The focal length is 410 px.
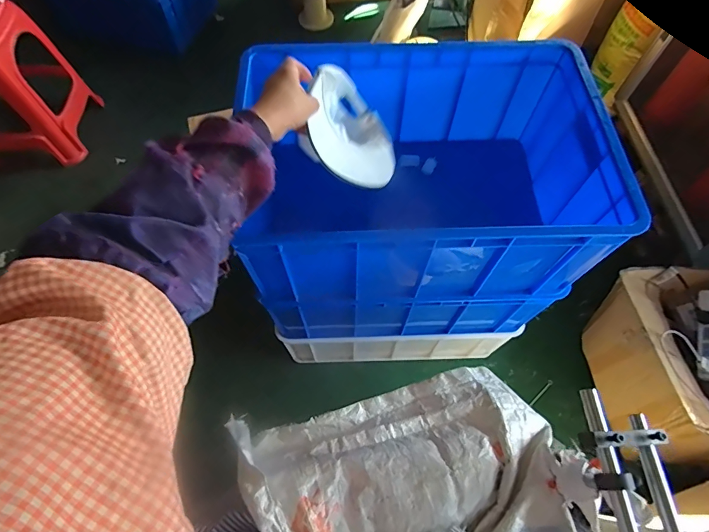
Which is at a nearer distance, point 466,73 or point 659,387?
point 466,73

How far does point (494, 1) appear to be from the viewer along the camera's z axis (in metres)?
1.411

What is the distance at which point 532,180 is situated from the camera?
0.881 m

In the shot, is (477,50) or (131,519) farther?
(477,50)

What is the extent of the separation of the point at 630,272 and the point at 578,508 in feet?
2.738

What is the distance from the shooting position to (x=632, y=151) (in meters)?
1.346

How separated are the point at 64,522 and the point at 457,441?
0.462 meters

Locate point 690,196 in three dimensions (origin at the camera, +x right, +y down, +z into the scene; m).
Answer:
(0.950, -0.195, 1.159)

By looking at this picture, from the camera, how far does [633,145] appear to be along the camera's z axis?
1.343 meters

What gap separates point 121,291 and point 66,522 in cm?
15.1

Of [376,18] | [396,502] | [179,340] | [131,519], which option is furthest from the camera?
[376,18]

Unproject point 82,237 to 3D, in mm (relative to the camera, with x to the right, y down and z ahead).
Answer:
(-198, -20, 298)

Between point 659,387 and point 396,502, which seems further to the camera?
point 659,387

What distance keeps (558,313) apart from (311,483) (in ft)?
3.365

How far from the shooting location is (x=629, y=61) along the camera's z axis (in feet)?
4.957

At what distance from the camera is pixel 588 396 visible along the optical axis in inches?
17.62

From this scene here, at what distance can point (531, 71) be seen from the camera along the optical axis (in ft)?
2.606

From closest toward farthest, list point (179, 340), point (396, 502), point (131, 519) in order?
point (131, 519) < point (179, 340) < point (396, 502)

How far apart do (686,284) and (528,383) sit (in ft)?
1.611

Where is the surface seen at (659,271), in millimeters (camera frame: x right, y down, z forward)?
(821, 14, 1106)

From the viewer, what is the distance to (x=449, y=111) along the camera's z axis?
0.877m

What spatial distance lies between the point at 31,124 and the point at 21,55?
359 millimetres

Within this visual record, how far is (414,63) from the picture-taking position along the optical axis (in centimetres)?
76.5
